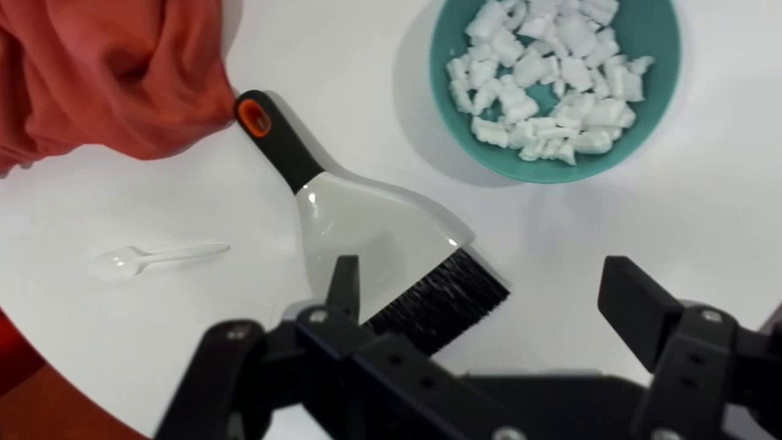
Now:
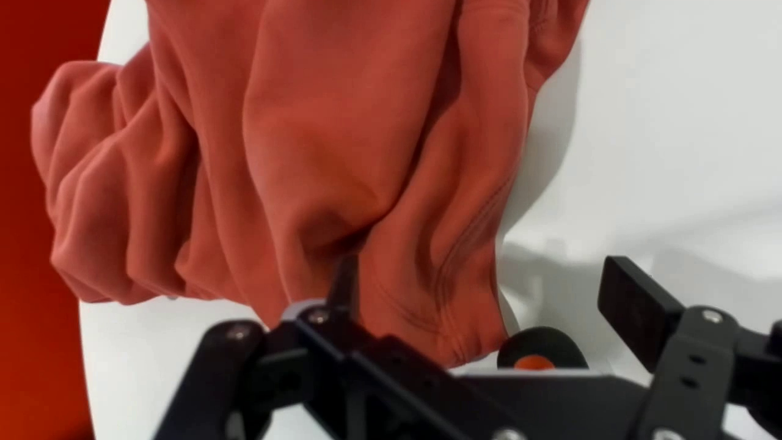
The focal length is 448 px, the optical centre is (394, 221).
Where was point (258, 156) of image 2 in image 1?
[67, 28]
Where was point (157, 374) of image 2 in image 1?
[32, 223]
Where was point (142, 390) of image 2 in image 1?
[22, 238]
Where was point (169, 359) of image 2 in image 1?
[38, 209]
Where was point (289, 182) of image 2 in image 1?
[91, 38]
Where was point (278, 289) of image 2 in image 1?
[104, 114]
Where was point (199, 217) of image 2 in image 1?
[35, 89]
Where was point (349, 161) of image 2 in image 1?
[124, 24]
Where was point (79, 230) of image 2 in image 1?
out of view
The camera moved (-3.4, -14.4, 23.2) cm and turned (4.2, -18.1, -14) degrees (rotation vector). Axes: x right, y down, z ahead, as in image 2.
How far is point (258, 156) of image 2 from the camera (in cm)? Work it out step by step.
Match in image 1: (67, 28)
Lens distortion: small
With the camera's turn undone = (67, 28) rotated by (-4.2, 18.1, 14) degrees = (294, 43)
Parallax in y = 43 - 156 = -113 px
Pixels from centre = 43 - 221 = -178 px
Depth = (focal length * move down - pixels from centre * move ahead) / parallax = (448 * (-14.4) - (-178) * 23.2) / (-113) = (-6451.2 - (-4129.6)) / (-113) = -2321.6 / (-113) = 20.5 cm
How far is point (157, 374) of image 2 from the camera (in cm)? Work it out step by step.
Match in image 1: (32, 223)
Lens distortion: small
With the camera's turn undone = (32, 223) rotated by (-4.2, 18.1, 14) degrees = (228, 195)
Parallax in y = 195 - 374 = -179 px
Pixels from centre = 195 - 221 = -26 px
Depth = (focal length * move down - pixels from centre * move ahead) / parallax = (448 * (-14.4) - (-26) * 23.2) / (-179) = (-6451.2 - (-603.2)) / (-179) = -5848 / (-179) = 32.7 cm
